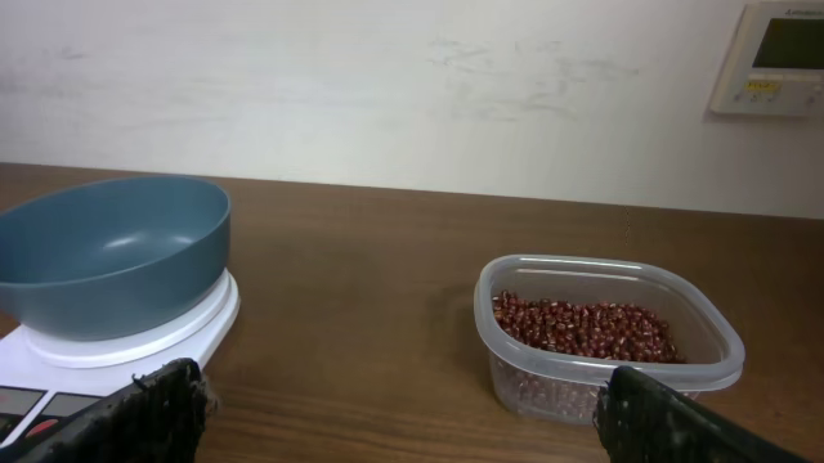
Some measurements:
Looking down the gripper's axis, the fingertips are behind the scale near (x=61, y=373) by 143 millimetres.
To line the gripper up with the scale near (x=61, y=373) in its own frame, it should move 239 millimetres left and 136 millimetres down.
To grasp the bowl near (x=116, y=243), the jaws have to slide left.
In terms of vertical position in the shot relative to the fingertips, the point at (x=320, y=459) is further down.
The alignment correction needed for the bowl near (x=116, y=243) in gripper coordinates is 265 millimetres left and 95 millimetres down.
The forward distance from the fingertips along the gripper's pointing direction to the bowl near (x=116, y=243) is 262 millimetres.
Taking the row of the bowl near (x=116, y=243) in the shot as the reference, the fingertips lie below it.
